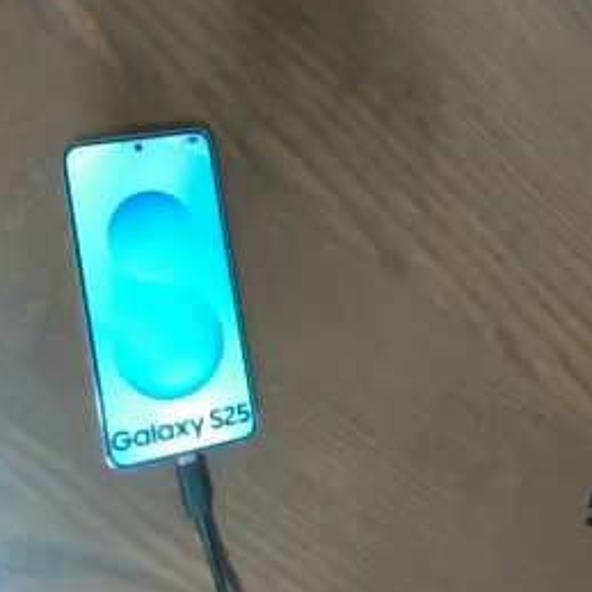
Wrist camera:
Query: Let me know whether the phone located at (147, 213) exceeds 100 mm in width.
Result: no
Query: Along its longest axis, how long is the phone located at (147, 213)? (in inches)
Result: I'd say 5.7 in.
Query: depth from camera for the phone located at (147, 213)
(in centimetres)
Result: Roughly 33.8 cm.
